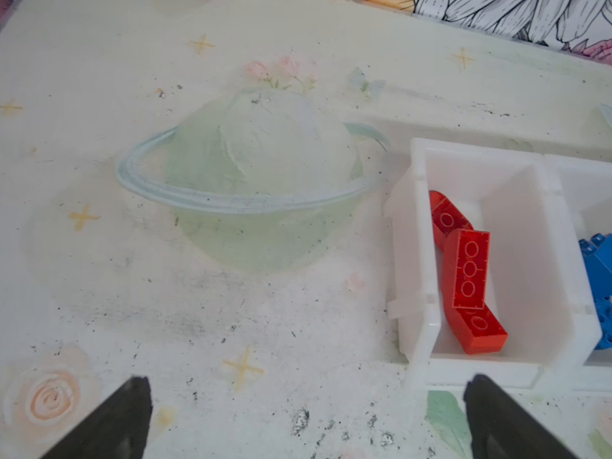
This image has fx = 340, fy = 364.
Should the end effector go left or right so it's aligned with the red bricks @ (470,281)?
Right.

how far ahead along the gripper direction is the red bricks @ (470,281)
174 mm.

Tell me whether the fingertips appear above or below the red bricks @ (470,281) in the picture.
Below.

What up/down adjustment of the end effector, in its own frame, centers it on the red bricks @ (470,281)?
99 mm down.

